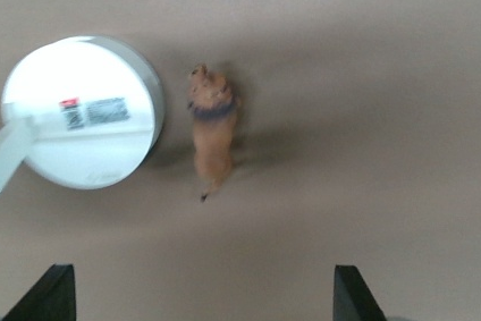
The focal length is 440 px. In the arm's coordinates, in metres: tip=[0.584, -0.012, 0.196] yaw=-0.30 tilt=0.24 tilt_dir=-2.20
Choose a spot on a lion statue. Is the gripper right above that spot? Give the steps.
Lion statue: at (212, 131)
Spot straight below the gripper: (240, 107)
Offset right in the picture ~ -0.015 m
Offset up in the picture ~ 0.002 m
Picture right, in the arm's axes = (cos(yaw), sin(yaw)) = (cos(-0.30), sin(-0.30)) = (0.955, -0.296)
Picture up, in the arm's axes = (-sin(yaw), cos(yaw)) = (0.296, 0.955)
Move = offset right * picture right + offset up * picture up = -0.015 * (0.955, -0.296) + 0.002 * (0.296, 0.955) = (-0.014, 0.006) m
Goal = tip + move = (0.584, -0.012) + (-0.014, 0.006) = (0.570, -0.006) m
Distance to move = sqrt((-0.014)**2 + 0.006**2) = 0.015 m
Lined up (within 0.02 m)? 0.015 < 0.02, so yes
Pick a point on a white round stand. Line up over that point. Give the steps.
White round stand: at (82, 112)
Spot straight below the gripper: (240, 107)
Offset right in the picture ~ -0.121 m
Offset up in the picture ~ 0.003 m
Picture right, in the arm's axes = (cos(yaw), sin(yaw)) = (cos(-0.30), sin(-0.30)) = (0.955, -0.296)
Picture up, in the arm's axes = (-sin(yaw), cos(yaw)) = (0.296, 0.955)
Move = offset right * picture right + offset up * picture up = -0.121 * (0.955, -0.296) + 0.003 * (0.296, 0.955) = (-0.115, 0.039) m
Goal = tip + move = (0.584, -0.012) + (-0.115, 0.039) = (0.469, 0.027) m
Distance to move = sqrt((-0.115)**2 + 0.039**2) = 0.121 m
Already lined up (within 0.02 m)? 0.121 >= 0.02, so no
